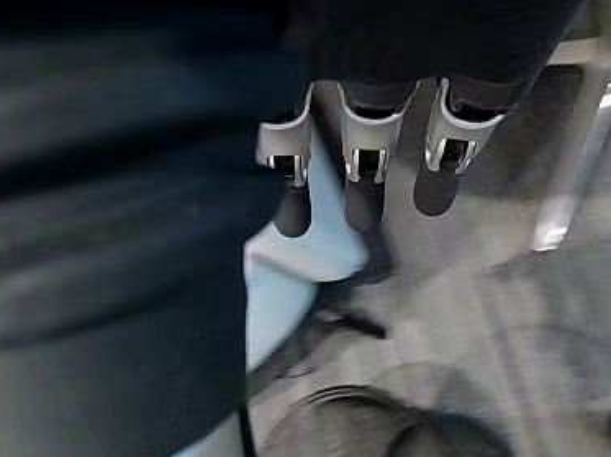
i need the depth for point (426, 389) Point (426, 389) sits about 63.8 centimetres away.
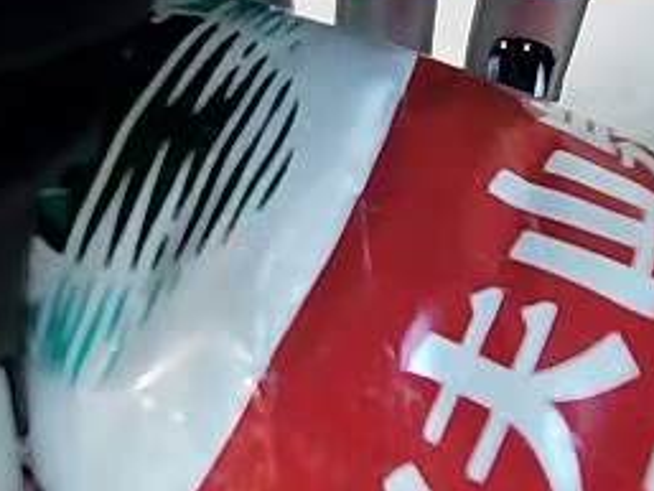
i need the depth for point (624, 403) Point (624, 403) sits about 7.5 centimetres away.
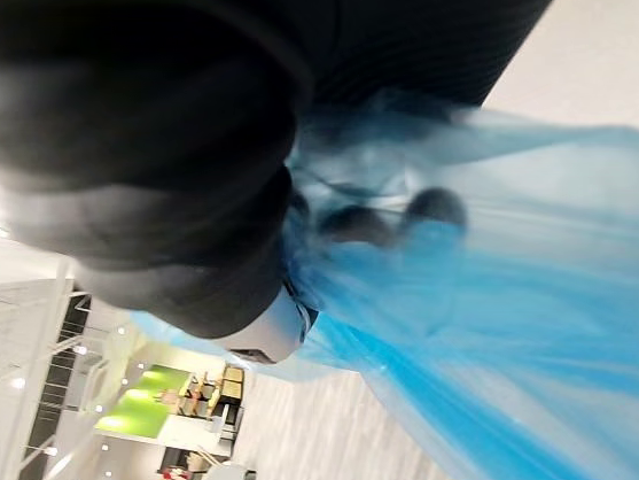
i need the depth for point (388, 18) Point (388, 18) sits about 6.7 centimetres away.
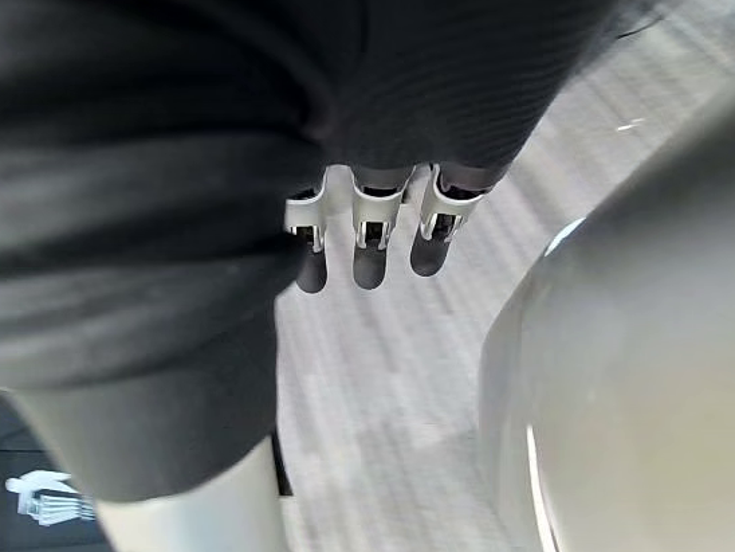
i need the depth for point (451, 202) Point (451, 202) sits about 13.1 centimetres away.
